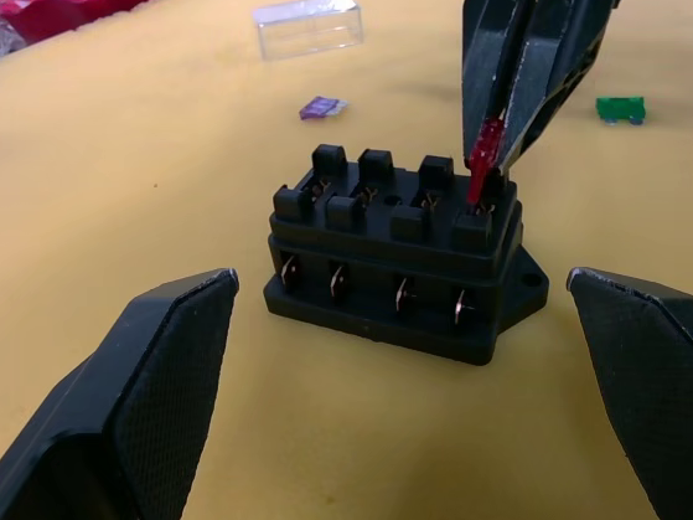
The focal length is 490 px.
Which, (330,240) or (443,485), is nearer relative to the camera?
(443,485)

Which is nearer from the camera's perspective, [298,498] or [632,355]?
[632,355]

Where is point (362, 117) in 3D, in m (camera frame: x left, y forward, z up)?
(-0.007, 0.227, 0.068)

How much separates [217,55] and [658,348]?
1.041ft

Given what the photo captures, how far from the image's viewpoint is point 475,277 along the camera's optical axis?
117 millimetres

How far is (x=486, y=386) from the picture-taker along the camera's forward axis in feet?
0.382

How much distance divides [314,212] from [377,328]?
0.117 feet

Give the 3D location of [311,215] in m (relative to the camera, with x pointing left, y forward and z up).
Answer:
(0.010, 0.133, 0.013)

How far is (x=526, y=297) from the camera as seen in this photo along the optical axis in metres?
0.127

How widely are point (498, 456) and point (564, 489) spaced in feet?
0.047

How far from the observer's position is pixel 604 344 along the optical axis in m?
0.089

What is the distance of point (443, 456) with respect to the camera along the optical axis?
0.346 ft

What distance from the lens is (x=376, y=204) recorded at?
132 millimetres

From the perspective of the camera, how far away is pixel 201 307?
3.25 inches

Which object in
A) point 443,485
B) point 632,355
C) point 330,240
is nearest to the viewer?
point 632,355

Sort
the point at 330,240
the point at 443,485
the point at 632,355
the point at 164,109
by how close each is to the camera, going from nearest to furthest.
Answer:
the point at 632,355 < the point at 443,485 < the point at 330,240 < the point at 164,109

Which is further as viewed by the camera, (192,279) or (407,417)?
(407,417)

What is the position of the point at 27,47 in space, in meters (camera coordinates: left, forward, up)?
(0.265, 0.398, 0.176)

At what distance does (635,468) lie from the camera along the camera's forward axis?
77 millimetres

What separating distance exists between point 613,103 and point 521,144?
121 millimetres

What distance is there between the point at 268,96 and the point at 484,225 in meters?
0.184

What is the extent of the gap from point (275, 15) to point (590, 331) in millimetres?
285

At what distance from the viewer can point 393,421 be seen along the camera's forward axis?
0.370 ft
